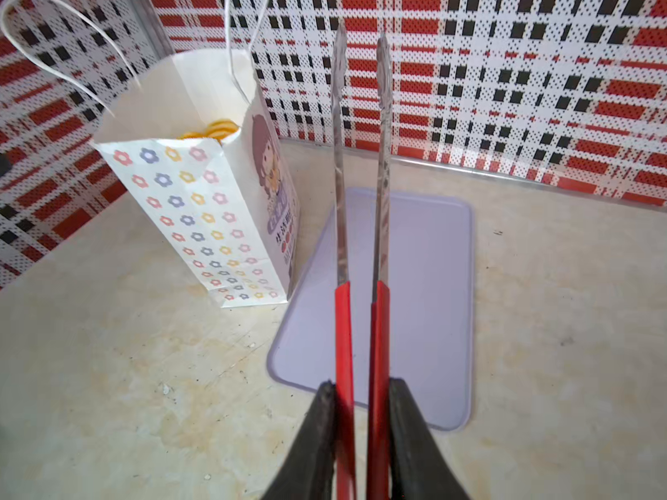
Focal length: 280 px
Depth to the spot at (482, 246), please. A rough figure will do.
46 cm
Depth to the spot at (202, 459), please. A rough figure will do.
35 cm
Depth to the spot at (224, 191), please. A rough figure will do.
29 cm
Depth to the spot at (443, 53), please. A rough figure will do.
50 cm
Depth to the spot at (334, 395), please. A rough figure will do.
8 cm
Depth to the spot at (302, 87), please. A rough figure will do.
69 cm
